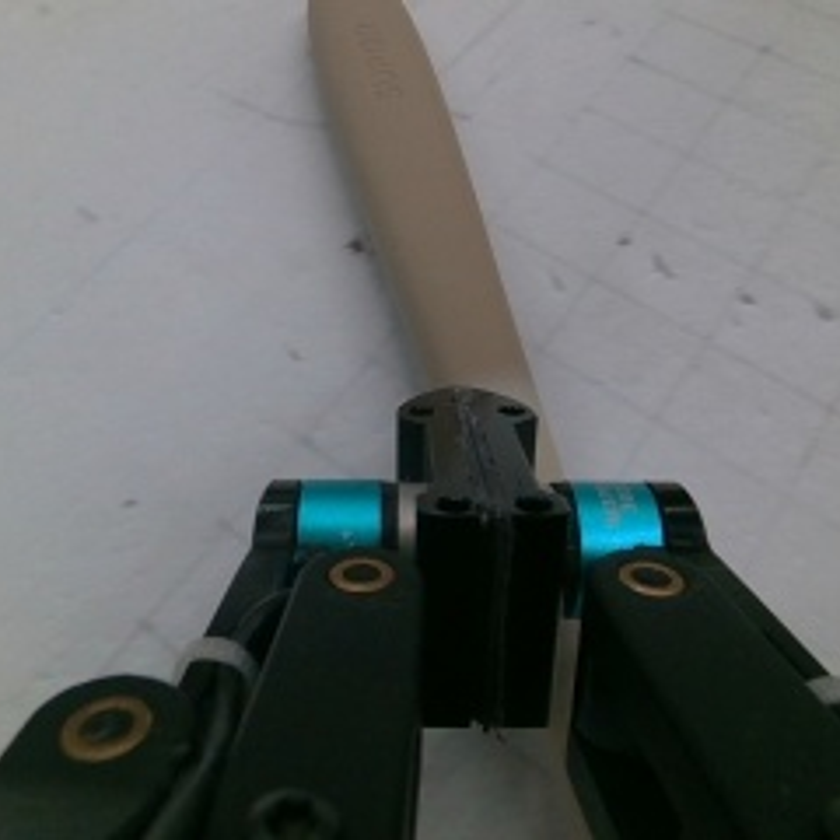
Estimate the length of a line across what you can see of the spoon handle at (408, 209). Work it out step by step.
Physical size ~ 2.2 cm
Edges: (362, 225), (471, 189)
Apparent size = sqrt((471 - 362)**2 + (225 - 189)**2) = 115 px
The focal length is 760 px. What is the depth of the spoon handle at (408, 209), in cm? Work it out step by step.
Depth = focal length * physical size / apparent size = 760 * 2.2 / 115 = 14.5 cm
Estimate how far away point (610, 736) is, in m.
0.066
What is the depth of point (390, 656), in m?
0.057
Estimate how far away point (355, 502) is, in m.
0.077
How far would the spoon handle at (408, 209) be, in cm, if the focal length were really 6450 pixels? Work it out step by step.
Depth = focal length * physical size / apparent size = 6450 * 2.2 / 115 = 123.4 cm
